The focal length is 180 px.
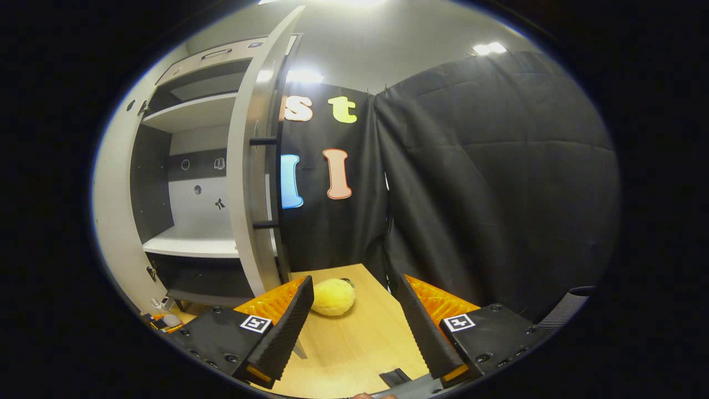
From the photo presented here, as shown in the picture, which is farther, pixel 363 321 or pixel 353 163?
pixel 353 163

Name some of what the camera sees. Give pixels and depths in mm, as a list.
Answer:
- yellow plush toy (332, 296): 534 mm

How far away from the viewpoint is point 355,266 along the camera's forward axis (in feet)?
3.049

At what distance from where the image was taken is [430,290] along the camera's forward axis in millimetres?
107

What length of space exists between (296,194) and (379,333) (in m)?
0.754

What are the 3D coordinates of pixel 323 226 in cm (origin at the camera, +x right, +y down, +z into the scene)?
(-16.7, 14.1, 91.4)

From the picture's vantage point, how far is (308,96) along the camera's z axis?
87.9 cm

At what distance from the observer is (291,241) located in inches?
31.99

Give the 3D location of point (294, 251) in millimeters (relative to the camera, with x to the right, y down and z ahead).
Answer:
(-307, 276, 823)

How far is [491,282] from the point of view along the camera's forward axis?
48.1cm

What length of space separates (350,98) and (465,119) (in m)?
0.819

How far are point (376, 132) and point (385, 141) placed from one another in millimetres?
124

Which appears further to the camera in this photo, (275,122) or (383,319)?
(383,319)

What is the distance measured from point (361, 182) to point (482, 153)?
0.696m

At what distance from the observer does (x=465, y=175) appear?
2.016ft

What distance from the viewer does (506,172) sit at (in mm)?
458

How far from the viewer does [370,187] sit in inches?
41.87

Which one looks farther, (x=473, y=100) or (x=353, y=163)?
(x=353, y=163)
